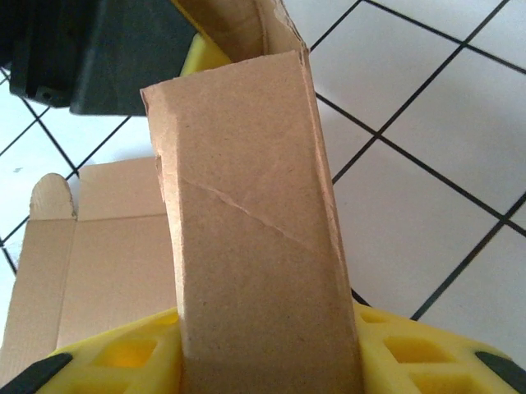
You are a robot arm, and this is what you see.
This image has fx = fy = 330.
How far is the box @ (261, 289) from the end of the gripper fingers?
approx 2.7 centimeters
